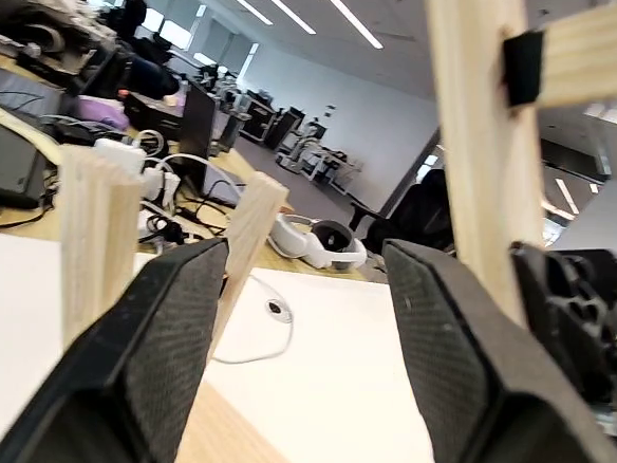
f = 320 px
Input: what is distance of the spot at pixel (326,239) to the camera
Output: ~39 in
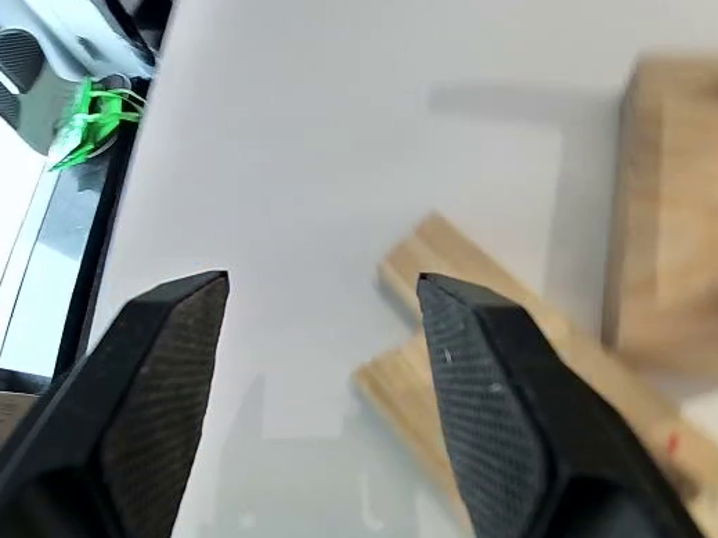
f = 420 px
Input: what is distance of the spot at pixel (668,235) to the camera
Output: ~7 in
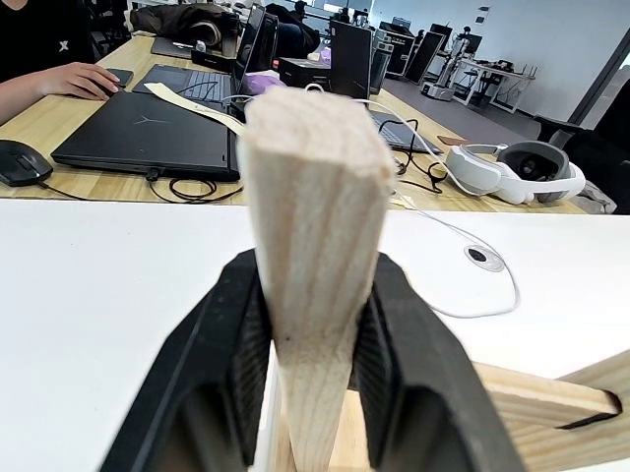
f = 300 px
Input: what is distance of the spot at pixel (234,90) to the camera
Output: ~36 in
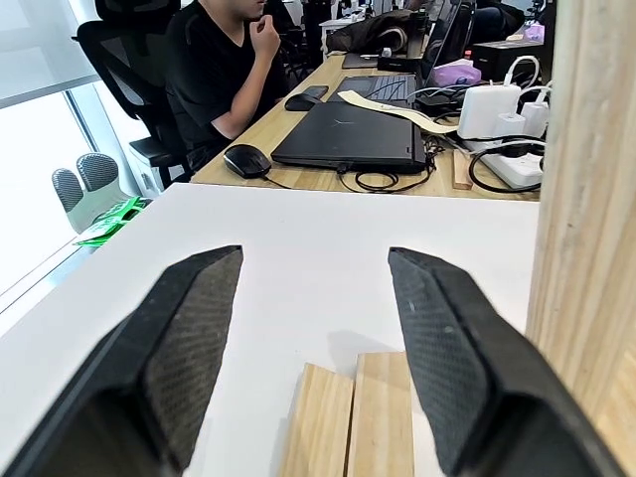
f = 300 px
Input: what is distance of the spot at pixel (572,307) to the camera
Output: ~5 in
